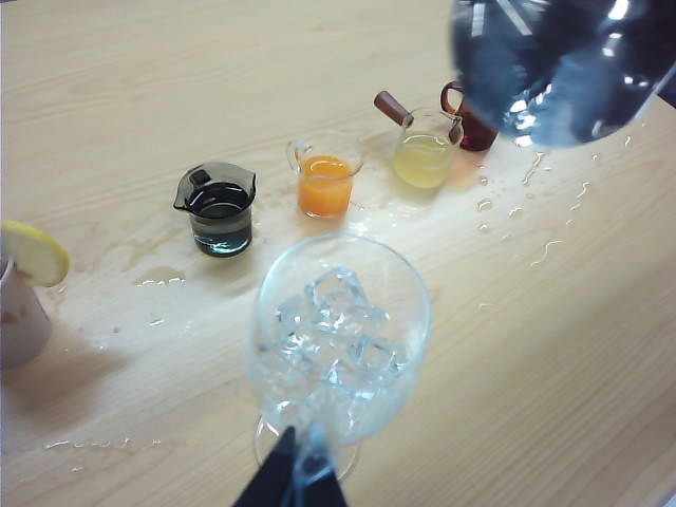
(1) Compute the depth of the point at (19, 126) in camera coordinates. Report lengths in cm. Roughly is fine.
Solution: 47
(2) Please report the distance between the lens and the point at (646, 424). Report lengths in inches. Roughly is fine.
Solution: 15
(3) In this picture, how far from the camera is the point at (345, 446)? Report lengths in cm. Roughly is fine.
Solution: 34
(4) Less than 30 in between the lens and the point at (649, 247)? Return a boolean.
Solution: true
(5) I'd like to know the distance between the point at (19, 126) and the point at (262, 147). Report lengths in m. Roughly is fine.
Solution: 0.23
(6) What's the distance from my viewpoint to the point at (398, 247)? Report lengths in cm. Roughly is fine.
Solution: 45
